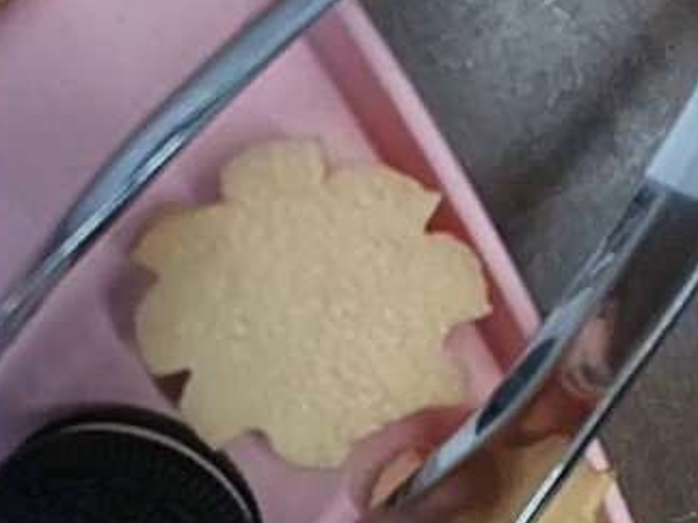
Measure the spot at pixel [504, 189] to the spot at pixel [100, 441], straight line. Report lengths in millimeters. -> Approximately 68 mm
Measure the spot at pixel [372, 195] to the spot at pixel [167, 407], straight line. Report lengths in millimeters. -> Approximately 46 mm
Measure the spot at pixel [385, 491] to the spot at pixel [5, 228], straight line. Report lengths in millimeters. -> Approximately 69 mm
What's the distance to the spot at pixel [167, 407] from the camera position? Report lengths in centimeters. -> Approximately 10.5 cm
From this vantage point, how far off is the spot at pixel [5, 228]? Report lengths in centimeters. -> Approximately 9.8 cm
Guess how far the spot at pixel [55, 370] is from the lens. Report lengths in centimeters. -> Approximately 10.3 cm
